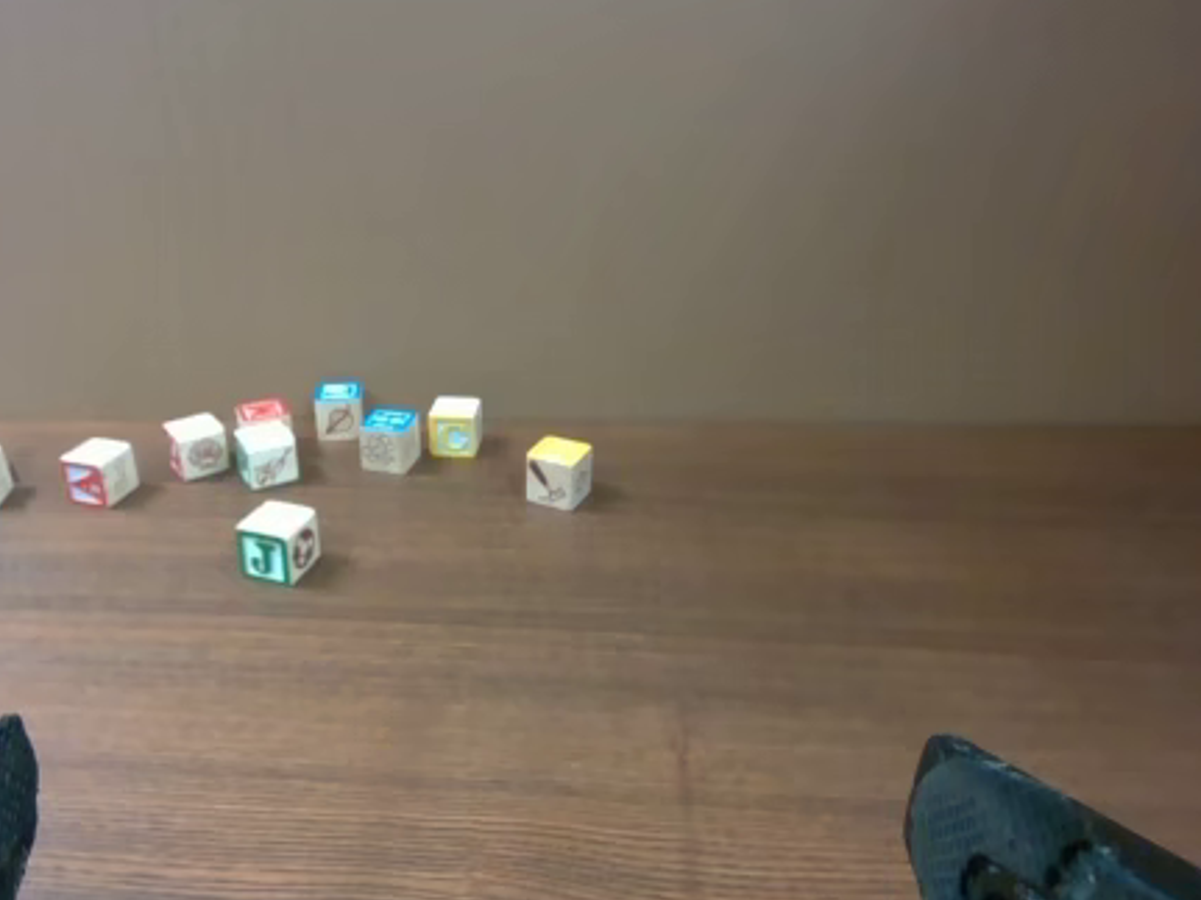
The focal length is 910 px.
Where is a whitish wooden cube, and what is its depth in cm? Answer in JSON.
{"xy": [280, 530], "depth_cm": 45.4}
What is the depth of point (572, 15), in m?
0.52
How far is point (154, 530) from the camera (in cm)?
51.0
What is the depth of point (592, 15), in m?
0.52
